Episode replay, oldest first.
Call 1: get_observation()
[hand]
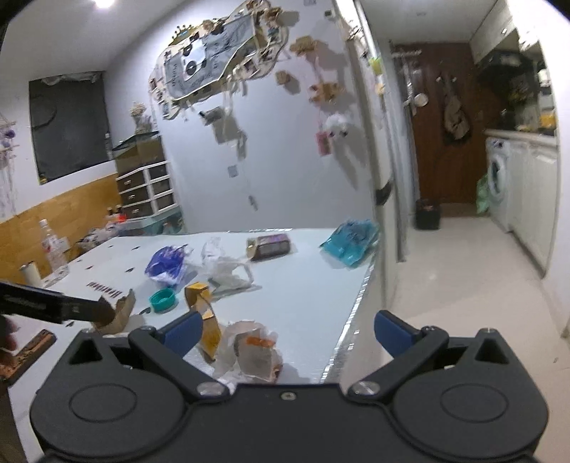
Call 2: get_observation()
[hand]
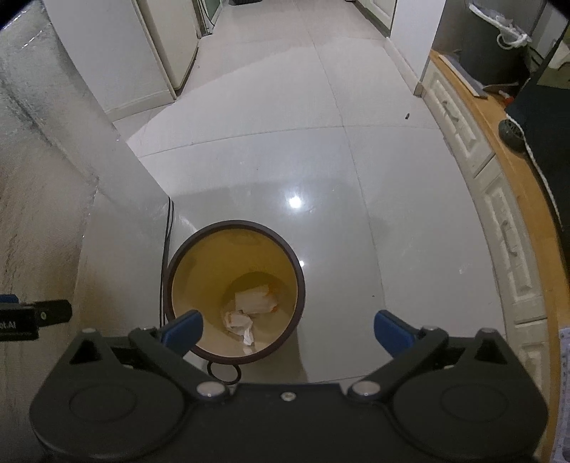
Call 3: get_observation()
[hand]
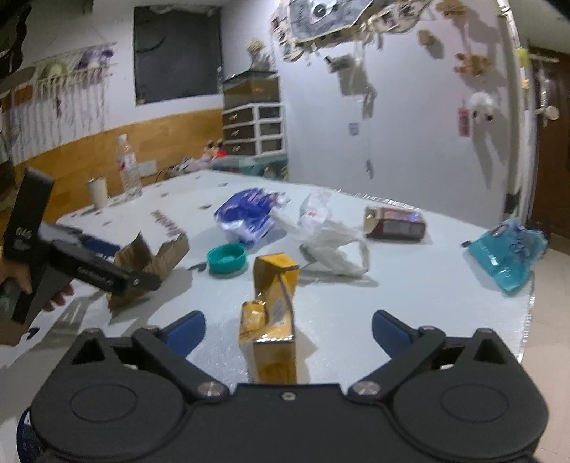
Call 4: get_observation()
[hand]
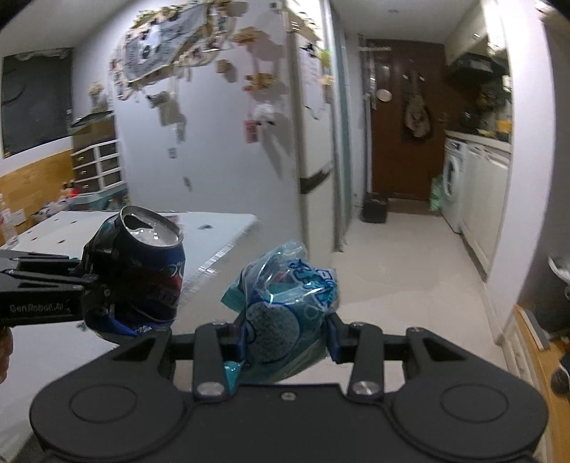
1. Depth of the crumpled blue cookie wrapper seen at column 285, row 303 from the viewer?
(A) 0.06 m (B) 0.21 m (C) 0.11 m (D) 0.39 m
(C) 0.11 m
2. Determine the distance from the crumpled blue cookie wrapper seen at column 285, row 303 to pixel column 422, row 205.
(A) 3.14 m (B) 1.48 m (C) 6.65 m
(A) 3.14 m
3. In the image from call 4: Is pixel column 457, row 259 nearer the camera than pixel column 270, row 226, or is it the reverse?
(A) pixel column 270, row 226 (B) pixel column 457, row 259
(A) pixel column 270, row 226
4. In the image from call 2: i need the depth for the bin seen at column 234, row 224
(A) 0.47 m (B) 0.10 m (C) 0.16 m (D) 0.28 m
(A) 0.47 m
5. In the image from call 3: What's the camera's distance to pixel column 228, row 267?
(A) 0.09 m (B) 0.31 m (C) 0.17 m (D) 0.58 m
(B) 0.31 m
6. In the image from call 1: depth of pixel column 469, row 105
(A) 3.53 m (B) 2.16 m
(B) 2.16 m
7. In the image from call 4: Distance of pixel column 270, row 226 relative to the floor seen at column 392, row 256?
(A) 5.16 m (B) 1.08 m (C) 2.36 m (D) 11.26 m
(B) 1.08 m
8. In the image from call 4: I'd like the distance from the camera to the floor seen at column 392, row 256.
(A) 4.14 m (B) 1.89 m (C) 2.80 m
(B) 1.89 m
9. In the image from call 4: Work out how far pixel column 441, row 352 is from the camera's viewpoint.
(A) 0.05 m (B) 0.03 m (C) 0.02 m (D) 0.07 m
(D) 0.07 m
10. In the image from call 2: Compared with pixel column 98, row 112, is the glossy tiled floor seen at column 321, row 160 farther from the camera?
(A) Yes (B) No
(A) Yes
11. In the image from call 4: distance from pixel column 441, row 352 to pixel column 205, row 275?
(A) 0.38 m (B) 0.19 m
(A) 0.38 m
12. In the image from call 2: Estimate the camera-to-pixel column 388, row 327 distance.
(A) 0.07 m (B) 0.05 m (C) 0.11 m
(C) 0.11 m
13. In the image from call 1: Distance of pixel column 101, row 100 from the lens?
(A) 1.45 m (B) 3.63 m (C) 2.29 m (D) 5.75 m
(A) 1.45 m
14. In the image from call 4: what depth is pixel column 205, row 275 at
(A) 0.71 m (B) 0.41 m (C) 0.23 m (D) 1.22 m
(B) 0.41 m
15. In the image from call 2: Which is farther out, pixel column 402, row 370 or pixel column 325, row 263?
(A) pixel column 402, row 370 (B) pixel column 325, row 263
(B) pixel column 325, row 263
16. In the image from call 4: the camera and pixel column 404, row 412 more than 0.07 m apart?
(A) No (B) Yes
(A) No
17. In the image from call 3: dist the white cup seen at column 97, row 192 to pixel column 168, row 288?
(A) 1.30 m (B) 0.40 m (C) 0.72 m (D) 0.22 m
(C) 0.72 m
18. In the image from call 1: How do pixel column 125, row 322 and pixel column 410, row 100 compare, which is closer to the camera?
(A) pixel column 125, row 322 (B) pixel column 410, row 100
(A) pixel column 125, row 322
